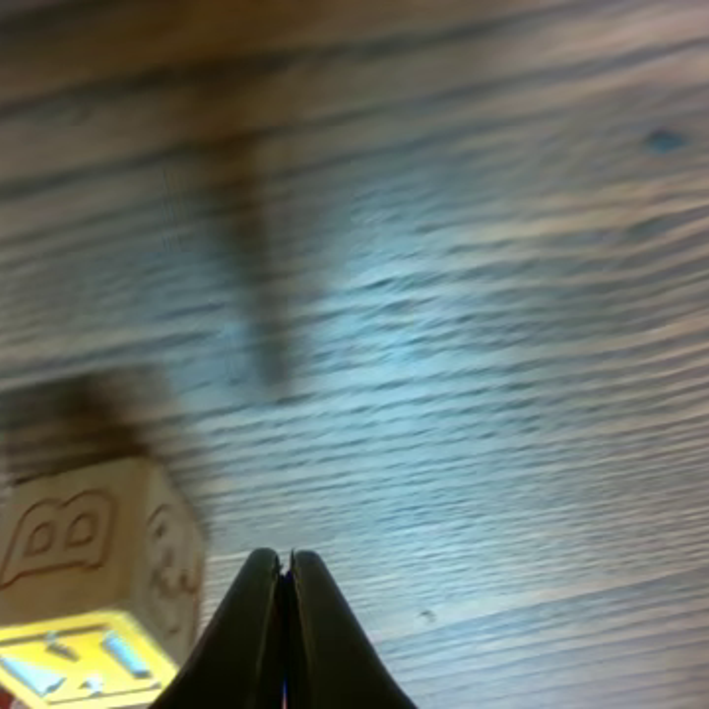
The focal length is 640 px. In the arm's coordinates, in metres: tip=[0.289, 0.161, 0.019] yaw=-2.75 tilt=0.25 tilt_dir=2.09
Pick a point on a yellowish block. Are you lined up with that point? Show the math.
Yellowish block: pixel (79, 619)
Spot straight below the gripper: (277, 454)
Gap right in the image ~ -0.029 m
Gap up in the image ~ -0.002 m
Image right, in the arm's axes = (cos(yaw), sin(yaw)) = (cos(-2.75), sin(-2.75)) = (-0.924, -0.382)
Image up, in the arm's axes = (-sin(yaw), cos(yaw)) = (0.382, -0.924)
Move = gap right * image right + gap up * image up = -0.029 * (-0.924, -0.382) + (-0.002) * (0.382, -0.924) = (0.026, 0.013) m
New position = tip + move = (0.289, 0.161) + (0.026, 0.013) = (0.315, 0.174) m
Length of the move = sqrt(0.026**2 + 0.013**2) = 0.029 m
Lined up (within 0.02 m)? 0.029 >= 0.02, so no
